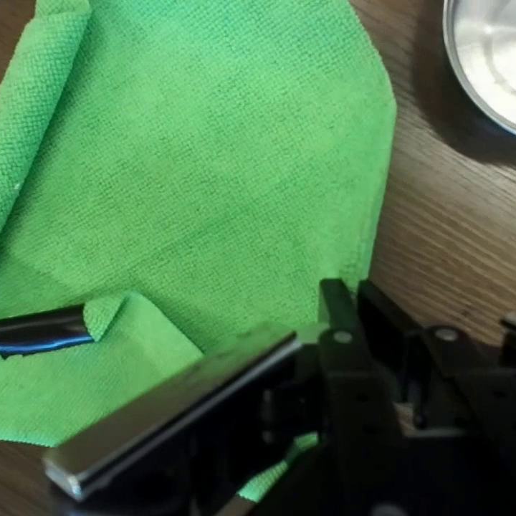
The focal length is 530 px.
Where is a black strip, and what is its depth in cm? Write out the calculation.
Pixel: (39, 330)
Edges: (35, 314), (43, 352)
Size in the image = sqrt((43 - 35)^2 + (352 - 314)^2) = 39 px
Real size: about 1.7 cm
Distance = focal length * real size / size in the image = 530 * 1.7 / 39 = 23.1 cm
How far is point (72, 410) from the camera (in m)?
0.227
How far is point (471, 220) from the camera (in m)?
0.232
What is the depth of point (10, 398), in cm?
23.1
